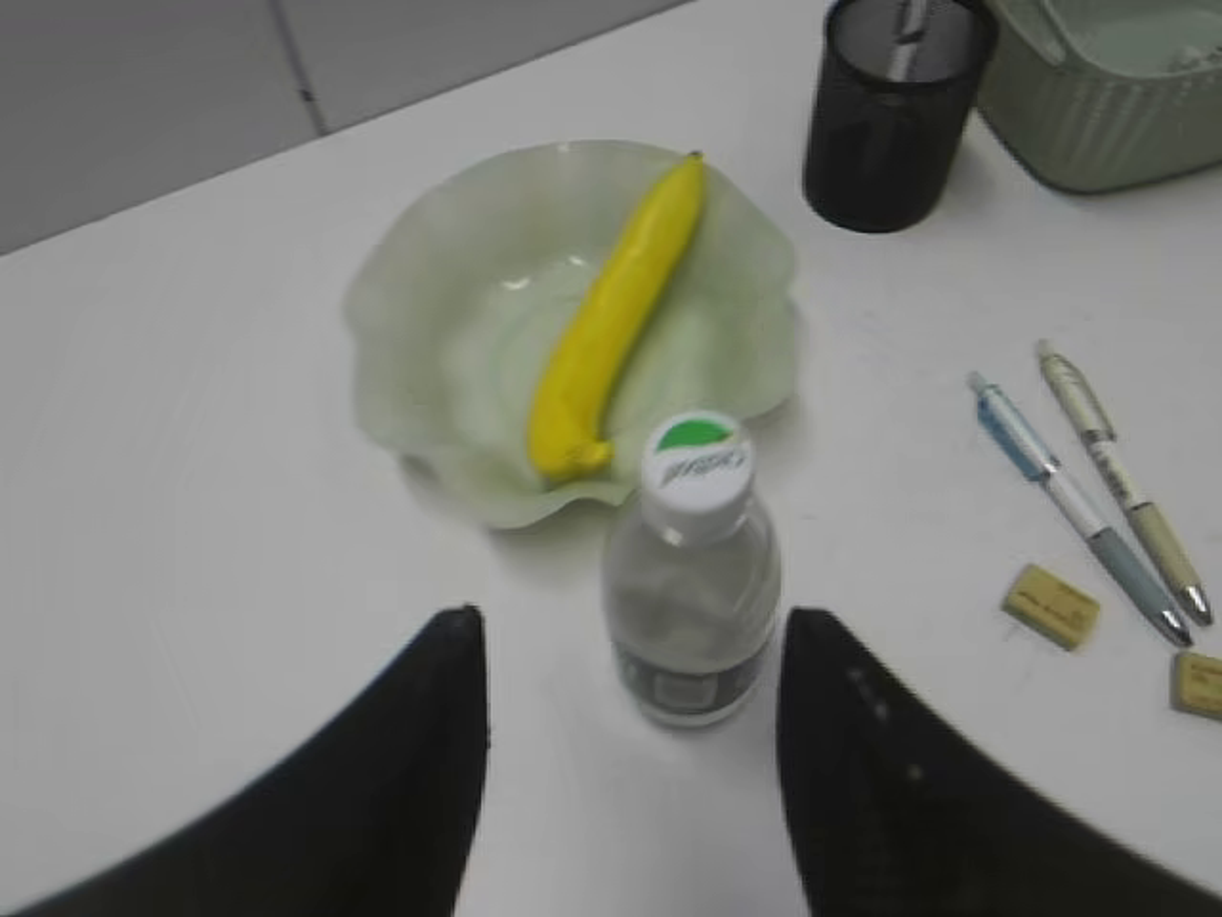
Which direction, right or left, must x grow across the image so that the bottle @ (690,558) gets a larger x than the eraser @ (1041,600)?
left

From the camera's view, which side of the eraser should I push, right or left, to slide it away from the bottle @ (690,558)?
left

